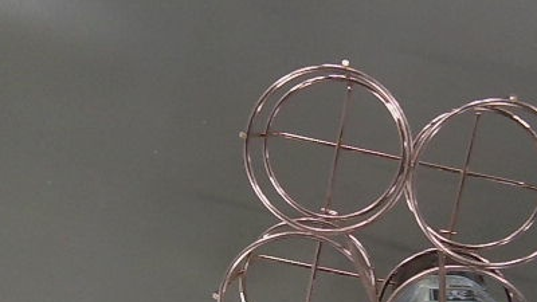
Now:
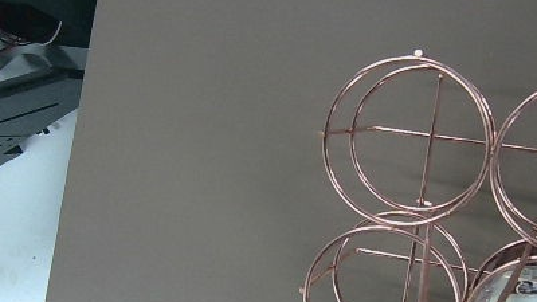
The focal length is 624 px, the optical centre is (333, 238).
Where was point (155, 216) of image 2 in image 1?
out of view
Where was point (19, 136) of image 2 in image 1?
out of view
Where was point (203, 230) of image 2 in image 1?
out of view
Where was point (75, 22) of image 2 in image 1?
out of view
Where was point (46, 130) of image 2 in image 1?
out of view
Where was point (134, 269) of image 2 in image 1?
out of view
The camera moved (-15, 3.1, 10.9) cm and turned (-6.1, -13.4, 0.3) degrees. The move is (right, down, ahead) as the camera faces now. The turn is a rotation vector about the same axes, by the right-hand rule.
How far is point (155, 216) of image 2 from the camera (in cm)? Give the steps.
Match in image 1: out of view, so can't triangulate
Depth by eye ≈ 52.9 cm
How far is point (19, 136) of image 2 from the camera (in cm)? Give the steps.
Match in image 1: out of view, so can't triangulate
Depth by eye ≈ 60.2 cm
